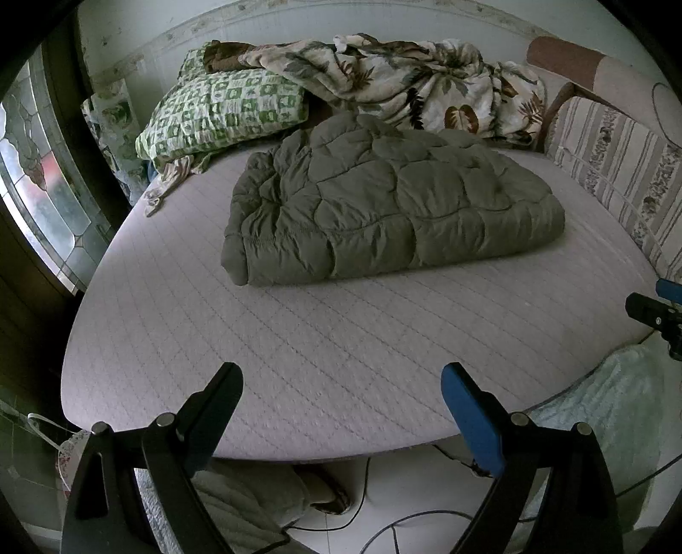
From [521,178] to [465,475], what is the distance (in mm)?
649

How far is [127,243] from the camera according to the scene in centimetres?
46.0

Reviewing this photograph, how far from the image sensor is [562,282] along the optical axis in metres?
0.309

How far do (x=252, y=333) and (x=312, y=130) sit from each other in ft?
1.161

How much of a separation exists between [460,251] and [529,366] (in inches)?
6.65

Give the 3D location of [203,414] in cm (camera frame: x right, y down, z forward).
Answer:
(-4.6, 4.1, 7.3)

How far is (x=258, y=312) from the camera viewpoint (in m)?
0.317

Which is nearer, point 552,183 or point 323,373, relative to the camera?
point 323,373

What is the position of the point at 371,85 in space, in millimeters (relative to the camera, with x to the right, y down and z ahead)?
(90, -577, 561)

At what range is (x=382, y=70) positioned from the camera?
550 millimetres

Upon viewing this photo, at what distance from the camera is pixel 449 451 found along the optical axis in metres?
0.512

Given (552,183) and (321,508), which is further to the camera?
(552,183)

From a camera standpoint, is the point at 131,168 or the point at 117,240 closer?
the point at 117,240

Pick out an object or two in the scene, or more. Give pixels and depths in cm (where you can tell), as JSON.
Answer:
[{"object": "stained-glass window", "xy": [38, 204]}, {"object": "green patterned pillow", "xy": [222, 114], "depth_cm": 50.6}, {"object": "pale quilted mattress", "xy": [323, 341], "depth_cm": 28.9}, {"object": "crumpled leaf-print blanket", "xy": [405, 81], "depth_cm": 53.8}, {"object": "thick olive-green quilted garment", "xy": [392, 204], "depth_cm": 27.6}]

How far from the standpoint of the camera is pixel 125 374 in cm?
27.2

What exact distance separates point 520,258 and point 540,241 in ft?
0.149

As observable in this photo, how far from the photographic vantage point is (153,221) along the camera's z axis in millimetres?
493

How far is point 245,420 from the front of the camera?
241mm
